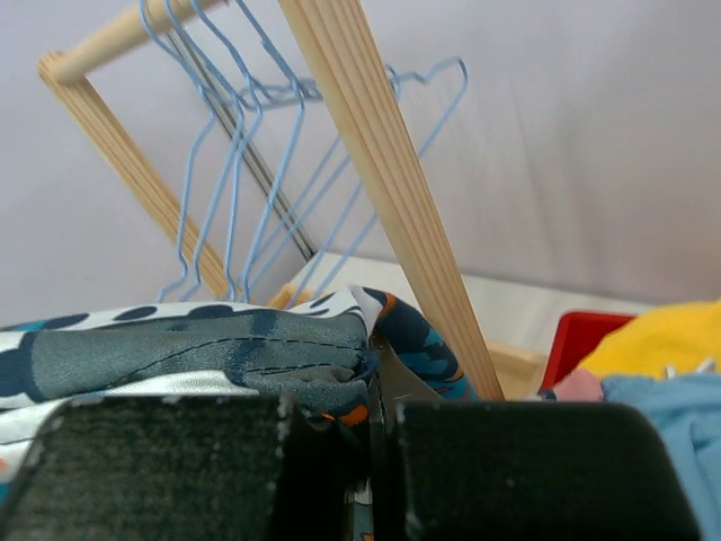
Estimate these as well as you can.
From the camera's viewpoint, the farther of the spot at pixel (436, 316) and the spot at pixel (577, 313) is the spot at pixel (577, 313).
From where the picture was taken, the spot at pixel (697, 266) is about 55.5 cm away.
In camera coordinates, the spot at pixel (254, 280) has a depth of 99.1 cm.
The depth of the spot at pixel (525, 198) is 64.3 cm.
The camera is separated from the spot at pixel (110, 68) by 71.6 cm.
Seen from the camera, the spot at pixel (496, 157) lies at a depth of 62.1 cm.
